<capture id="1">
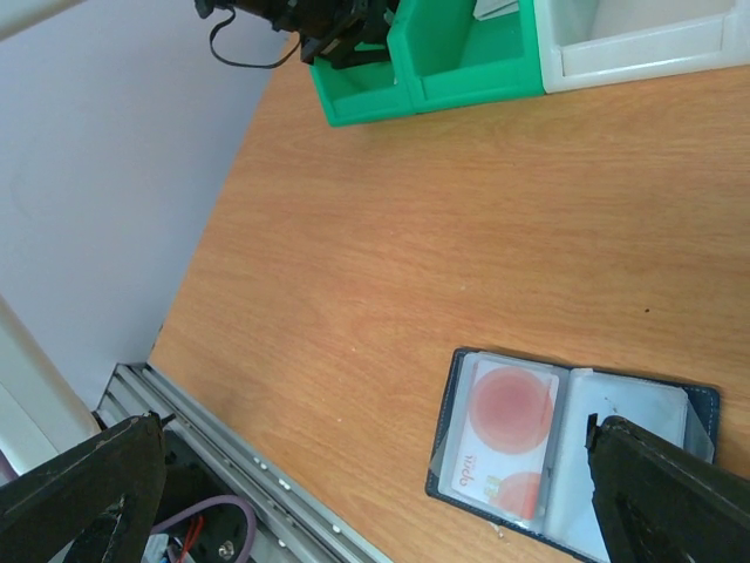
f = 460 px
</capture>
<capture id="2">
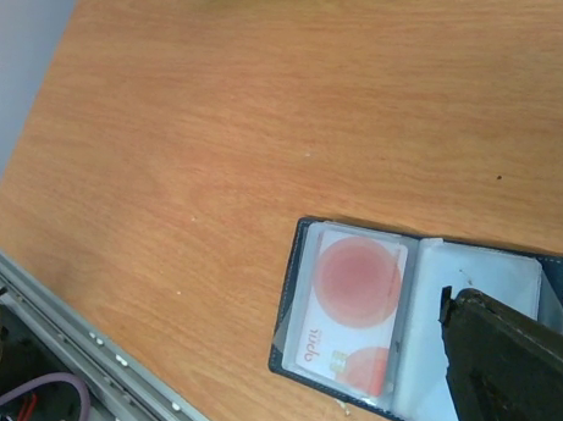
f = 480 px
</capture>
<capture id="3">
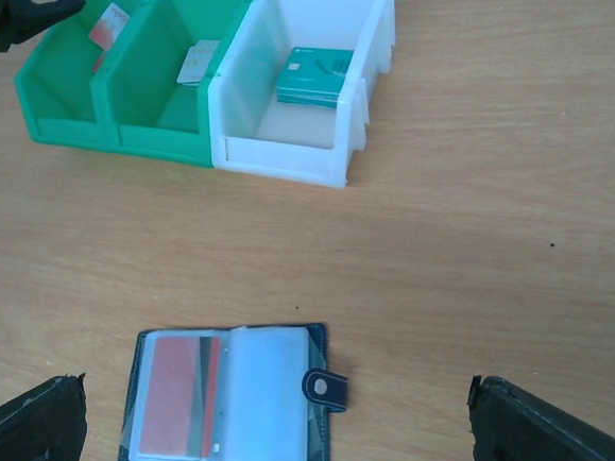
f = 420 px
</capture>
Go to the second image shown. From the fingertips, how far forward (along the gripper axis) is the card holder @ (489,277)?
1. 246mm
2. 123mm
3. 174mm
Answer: 2
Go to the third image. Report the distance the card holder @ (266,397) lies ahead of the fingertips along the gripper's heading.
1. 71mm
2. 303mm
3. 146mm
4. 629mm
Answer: 3
